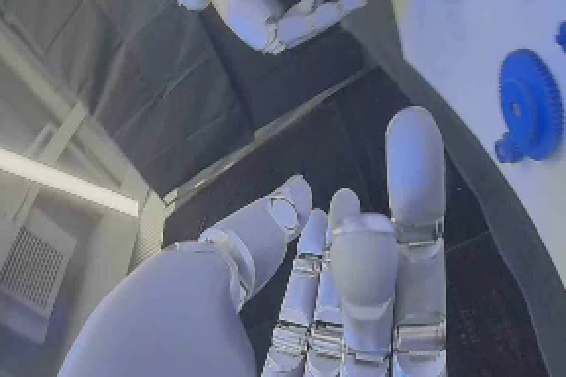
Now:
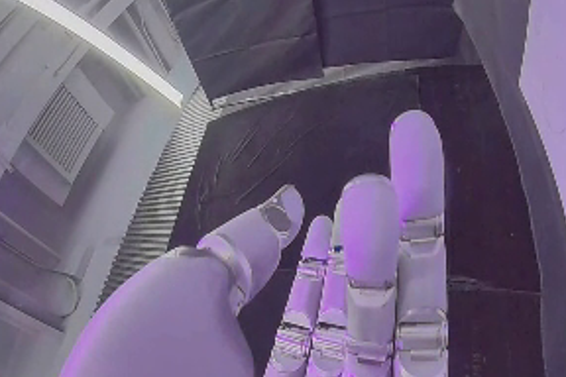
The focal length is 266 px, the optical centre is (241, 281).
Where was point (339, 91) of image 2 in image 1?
[272, 146]
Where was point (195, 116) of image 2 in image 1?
[152, 219]
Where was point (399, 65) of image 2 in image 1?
[317, 100]
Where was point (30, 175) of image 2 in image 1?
[7, 321]
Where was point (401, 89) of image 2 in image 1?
[325, 119]
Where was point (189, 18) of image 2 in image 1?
[127, 132]
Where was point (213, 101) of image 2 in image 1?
[165, 198]
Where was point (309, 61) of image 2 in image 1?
[240, 131]
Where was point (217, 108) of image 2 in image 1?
[170, 204]
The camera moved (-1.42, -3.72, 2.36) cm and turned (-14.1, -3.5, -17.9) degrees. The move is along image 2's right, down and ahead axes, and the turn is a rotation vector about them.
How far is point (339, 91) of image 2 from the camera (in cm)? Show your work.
Same point in image 1: (272, 146)
Lens distortion: too large to triangulate
Depth ≈ 97.6 cm
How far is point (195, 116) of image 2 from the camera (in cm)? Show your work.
Same point in image 1: (152, 219)
Lens distortion: too large to triangulate
Depth ≈ 149.8 cm
